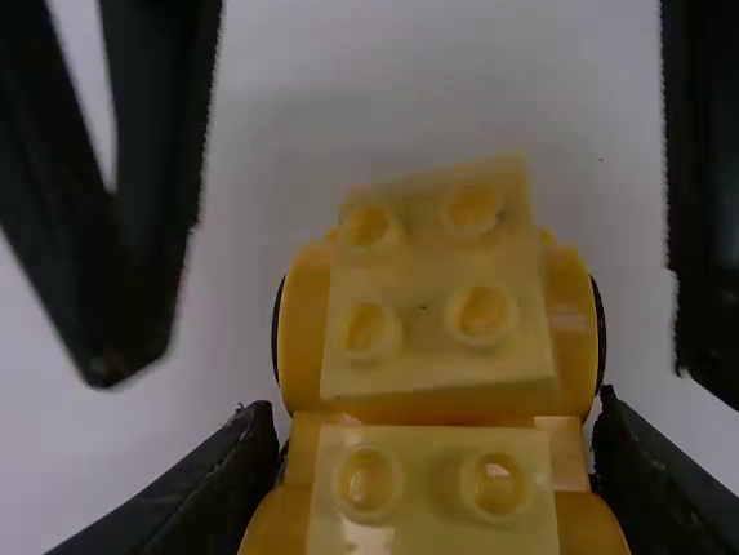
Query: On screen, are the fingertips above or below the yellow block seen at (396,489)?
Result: above
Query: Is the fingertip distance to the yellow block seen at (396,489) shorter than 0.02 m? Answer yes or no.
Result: no
